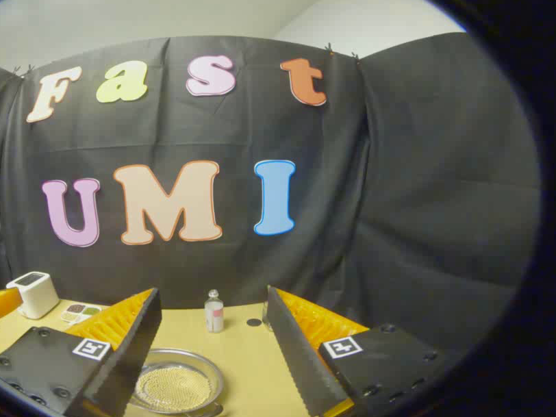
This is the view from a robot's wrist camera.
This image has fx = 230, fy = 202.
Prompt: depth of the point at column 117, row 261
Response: Roughly 635 millimeters.

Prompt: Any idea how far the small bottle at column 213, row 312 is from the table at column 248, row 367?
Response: That's roughly 237 millimeters.

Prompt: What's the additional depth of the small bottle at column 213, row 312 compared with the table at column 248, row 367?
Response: Approximately 142 millimeters.

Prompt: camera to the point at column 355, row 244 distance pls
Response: That's 923 millimeters.

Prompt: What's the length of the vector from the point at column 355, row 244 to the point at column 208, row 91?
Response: 914 millimeters or so.

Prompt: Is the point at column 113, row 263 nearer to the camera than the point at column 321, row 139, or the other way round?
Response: The point at column 113, row 263 is nearer.

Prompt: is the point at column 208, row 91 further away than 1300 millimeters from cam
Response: No.

